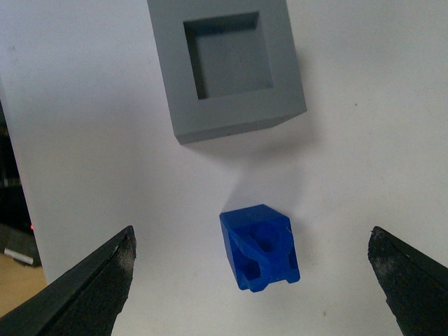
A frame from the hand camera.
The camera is 26 centimeters above the table.
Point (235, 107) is 8 centimeters above the table.
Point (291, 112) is 8 centimeters above the table.
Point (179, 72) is 8 centimeters above the table.
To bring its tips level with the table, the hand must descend 16 centimeters.
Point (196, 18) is 8 centimeters above the table.
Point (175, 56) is 8 centimeters above the table.
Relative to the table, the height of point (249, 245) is 9 centimeters.
